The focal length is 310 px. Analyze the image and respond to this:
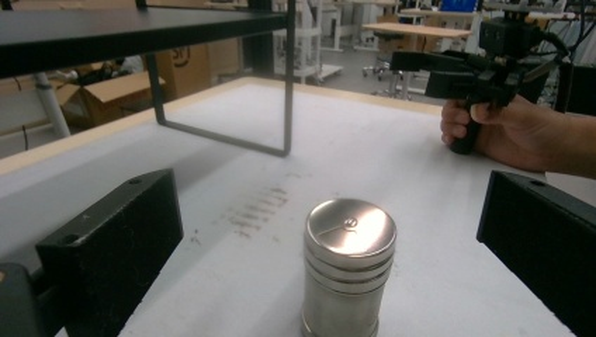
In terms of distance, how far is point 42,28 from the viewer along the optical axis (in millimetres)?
168

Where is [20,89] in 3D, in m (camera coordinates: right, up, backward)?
(-1.279, 0.368, -1.394)

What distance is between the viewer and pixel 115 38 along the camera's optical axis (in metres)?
0.157

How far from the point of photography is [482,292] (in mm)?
199

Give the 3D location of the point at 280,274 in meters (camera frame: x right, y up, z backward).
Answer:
(-0.012, -0.072, -0.208)

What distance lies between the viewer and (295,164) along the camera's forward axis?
33.9 cm

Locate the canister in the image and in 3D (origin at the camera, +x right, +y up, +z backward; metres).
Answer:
(350, 271), at (0.021, -0.041, -0.123)

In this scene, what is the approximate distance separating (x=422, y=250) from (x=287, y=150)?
184 millimetres

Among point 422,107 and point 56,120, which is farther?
point 56,120

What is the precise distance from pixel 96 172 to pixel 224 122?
0.177m

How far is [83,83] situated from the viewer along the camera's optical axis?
75.01 inches

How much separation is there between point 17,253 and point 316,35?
9.254 ft

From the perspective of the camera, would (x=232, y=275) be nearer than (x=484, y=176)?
Yes

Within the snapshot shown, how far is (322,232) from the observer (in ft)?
0.427

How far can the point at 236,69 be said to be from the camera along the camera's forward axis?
3137 millimetres

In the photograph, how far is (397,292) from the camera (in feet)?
0.646

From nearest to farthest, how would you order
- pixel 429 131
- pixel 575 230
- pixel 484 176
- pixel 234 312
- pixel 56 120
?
pixel 575 230
pixel 234 312
pixel 484 176
pixel 429 131
pixel 56 120

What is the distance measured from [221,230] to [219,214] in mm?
21
